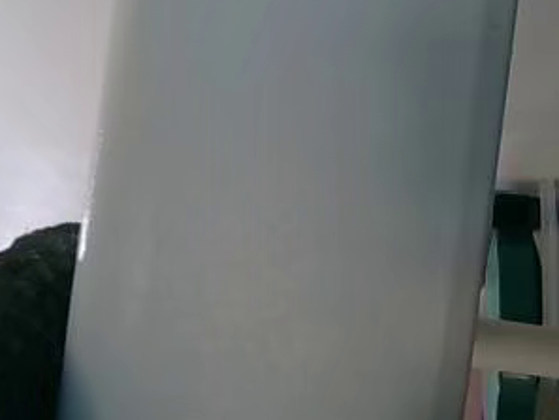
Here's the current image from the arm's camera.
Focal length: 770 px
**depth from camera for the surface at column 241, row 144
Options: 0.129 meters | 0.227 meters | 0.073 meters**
0.073 meters

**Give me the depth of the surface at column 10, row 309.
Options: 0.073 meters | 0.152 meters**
0.073 meters

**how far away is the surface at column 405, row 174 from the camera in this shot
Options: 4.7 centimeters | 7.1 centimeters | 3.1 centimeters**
7.1 centimeters

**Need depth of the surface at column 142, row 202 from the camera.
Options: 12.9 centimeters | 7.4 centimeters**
7.4 centimeters

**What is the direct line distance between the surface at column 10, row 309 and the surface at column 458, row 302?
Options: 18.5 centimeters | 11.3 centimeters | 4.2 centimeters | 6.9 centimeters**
4.2 centimeters

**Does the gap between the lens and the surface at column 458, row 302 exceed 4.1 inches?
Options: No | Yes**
No

